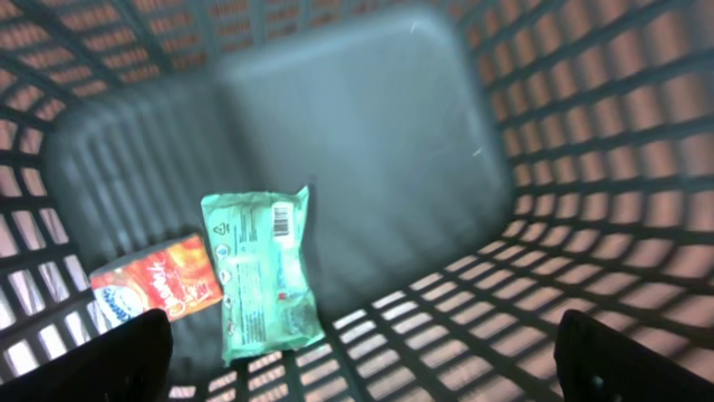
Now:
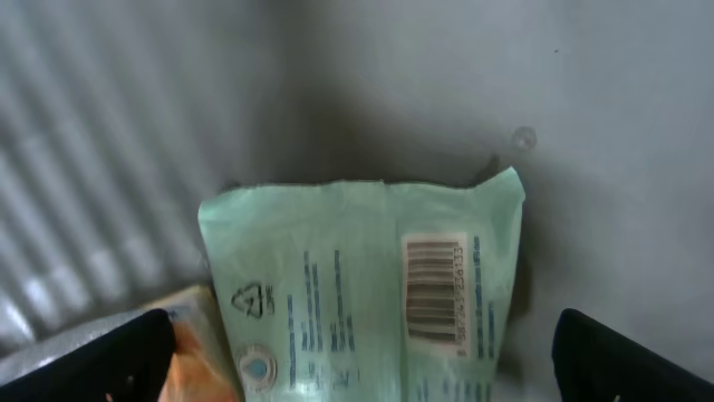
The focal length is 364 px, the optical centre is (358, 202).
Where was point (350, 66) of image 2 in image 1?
[256, 156]
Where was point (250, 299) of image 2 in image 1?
[220, 229]
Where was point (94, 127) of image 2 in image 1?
[161, 173]
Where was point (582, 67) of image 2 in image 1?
[328, 158]
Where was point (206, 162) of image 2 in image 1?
[204, 186]
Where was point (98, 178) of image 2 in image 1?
[160, 191]
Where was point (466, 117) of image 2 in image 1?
[294, 173]
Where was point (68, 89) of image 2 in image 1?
[153, 160]
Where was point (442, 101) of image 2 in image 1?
[286, 167]
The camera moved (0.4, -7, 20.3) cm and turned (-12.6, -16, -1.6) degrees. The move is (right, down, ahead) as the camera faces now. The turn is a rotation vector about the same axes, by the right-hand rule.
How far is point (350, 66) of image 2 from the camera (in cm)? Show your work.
Same point in image 1: (256, 156)
Lens distortion: small
With the camera's turn undone = (256, 156) rotated by (12.6, 16, 1.6) degrees = (360, 72)
Parallax in x = 360 - 350 = 10 px
Pixels from centre = 360 - 358 = 2 px
Depth = (focal length * move right - pixels from centre * move ahead) / parallax = (364 * 0.4 - 2 * 20.3) / 10 = (145.6 - 40.6) / 10 = 105 / 10 = 10.5 cm
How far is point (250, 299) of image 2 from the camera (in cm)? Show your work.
Same point in image 1: (220, 229)
Lens distortion: small
With the camera's turn undone = (220, 229) rotated by (12.6, 16, 1.6) degrees = (328, 147)
Parallax in y = 147 - 299 = -152 px
Pixels from centre = 147 - 202 = -55 px
Depth = (focal length * move down - pixels from centre * move ahead) / parallax = (364 * (-7) - (-55) * 20.3) / (-152) = (-2548 - (-1116.5)) / (-152) = -1431.5 / (-152) = 9.4 cm
